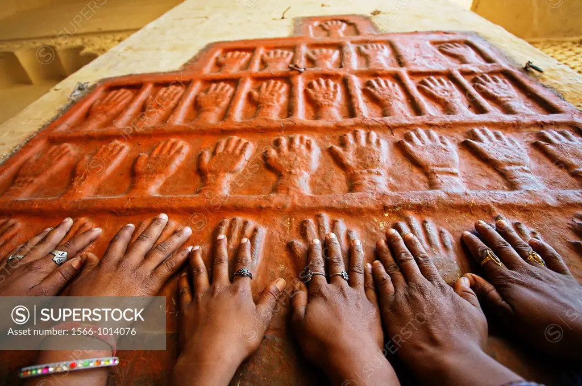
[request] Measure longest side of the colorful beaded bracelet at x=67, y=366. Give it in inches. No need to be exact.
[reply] about 3 in
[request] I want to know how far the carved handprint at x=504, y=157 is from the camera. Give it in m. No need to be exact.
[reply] about 0.43 m
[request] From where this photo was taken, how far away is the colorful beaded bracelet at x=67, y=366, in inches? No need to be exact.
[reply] about 10 in
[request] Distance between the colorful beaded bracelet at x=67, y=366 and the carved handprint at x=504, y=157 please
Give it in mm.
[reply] about 510 mm
